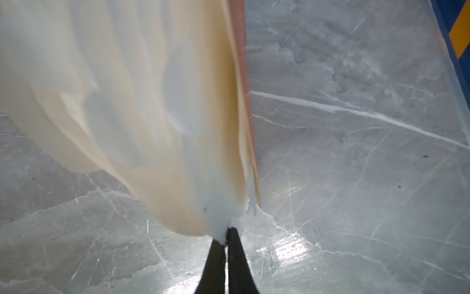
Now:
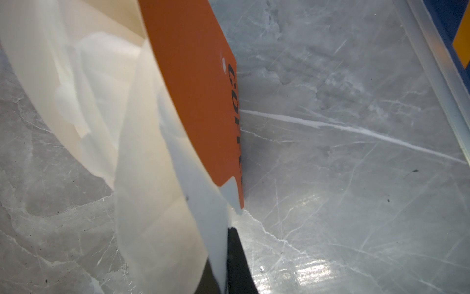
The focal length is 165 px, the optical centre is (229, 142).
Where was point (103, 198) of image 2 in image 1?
[77, 199]
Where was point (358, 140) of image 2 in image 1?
[373, 126]
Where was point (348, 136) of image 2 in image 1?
[364, 121]
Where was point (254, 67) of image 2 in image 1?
[266, 42]
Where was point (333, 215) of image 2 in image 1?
[346, 204]
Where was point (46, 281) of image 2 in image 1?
out of view
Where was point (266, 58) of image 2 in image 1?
[279, 33]
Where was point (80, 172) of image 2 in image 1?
[42, 167]
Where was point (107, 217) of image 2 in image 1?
[82, 221]
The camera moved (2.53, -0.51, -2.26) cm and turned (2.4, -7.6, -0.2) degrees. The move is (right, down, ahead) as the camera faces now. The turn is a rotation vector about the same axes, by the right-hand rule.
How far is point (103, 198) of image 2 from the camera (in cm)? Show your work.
Match in image 1: (77, 199)
Lens distortion: small
With the camera's turn undone = (77, 199) rotated by (-2.4, 7.6, 0.2) degrees = (111, 200)
Parallax in x = 111 − 103 = 8 px, too small to triangulate
Depth by eye ≈ 19.1 cm
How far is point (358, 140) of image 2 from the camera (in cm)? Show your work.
Match in image 1: (373, 126)
Lens distortion: small
With the camera's turn undone = (373, 126) rotated by (-2.4, 7.6, 0.2) degrees = (416, 132)
Parallax in x = 416 − 358 = 58 px
Pixels from centre = 416 − 229 = 187 px
Depth = (focal length × move right − pixels from centre × move ahead) ÷ parallax = (165 × 2.53 − 187 × (-2.26)) ÷ 58 = (417.45 − (-422.62)) ÷ 58 = 840.07 ÷ 58 = 14.5 cm
